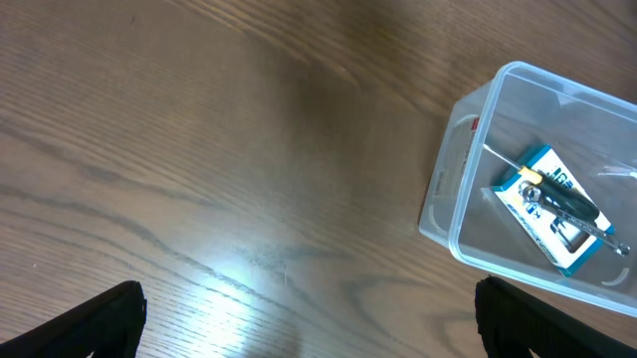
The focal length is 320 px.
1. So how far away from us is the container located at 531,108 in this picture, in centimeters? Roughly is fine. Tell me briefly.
38 cm from the camera.
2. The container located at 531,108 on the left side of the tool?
No
